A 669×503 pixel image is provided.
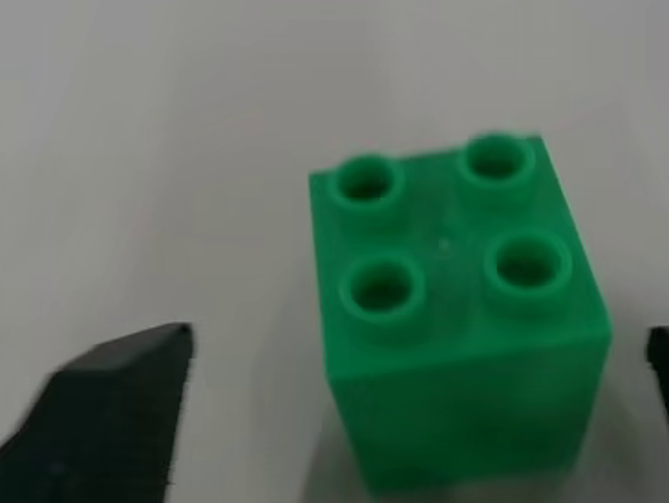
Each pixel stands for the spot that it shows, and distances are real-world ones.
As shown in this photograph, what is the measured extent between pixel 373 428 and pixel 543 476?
3.1 cm

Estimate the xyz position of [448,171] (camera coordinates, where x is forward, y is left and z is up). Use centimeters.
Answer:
(9.8, -1.6, 1.1)

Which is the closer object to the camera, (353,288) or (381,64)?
(353,288)

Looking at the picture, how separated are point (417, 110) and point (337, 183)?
0.235 feet

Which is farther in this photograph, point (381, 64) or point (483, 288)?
point (381, 64)

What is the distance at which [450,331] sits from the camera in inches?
3.23

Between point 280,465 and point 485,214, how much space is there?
0.051 metres

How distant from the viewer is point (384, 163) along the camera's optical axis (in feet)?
0.313

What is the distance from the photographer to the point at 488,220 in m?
0.091

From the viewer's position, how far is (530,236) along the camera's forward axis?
0.273 ft

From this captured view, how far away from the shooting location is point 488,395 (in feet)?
0.283

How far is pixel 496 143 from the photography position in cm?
9.5

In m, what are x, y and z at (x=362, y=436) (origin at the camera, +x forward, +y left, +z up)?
(0.092, -0.004, -0.024)

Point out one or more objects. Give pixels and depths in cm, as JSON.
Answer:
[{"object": "green cube", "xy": [454, 313], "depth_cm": 8.3}]

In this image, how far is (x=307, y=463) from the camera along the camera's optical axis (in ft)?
0.365

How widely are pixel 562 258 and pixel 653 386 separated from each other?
0.137ft

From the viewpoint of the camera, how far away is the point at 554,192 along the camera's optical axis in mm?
91
